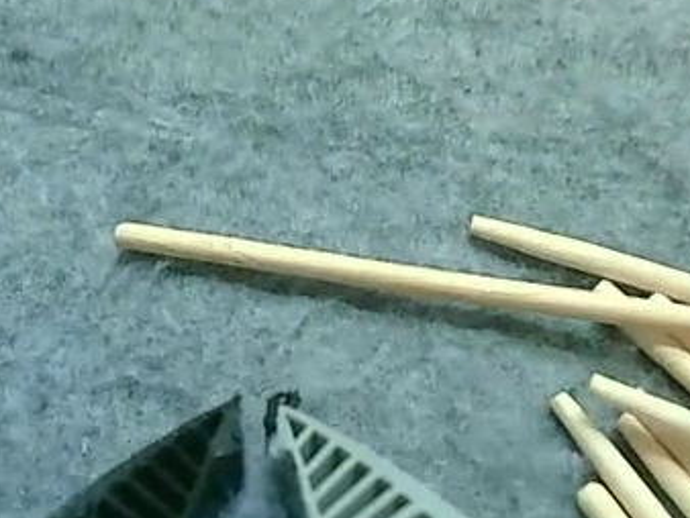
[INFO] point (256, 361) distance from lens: 18.6cm
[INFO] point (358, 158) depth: 20.3cm
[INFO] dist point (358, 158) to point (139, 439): 7.6cm
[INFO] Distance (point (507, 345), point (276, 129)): 7.0cm
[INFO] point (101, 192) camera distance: 20.2cm
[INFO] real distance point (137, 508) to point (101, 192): 10.8cm
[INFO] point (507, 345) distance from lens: 18.5cm
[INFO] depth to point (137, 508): 10.8cm
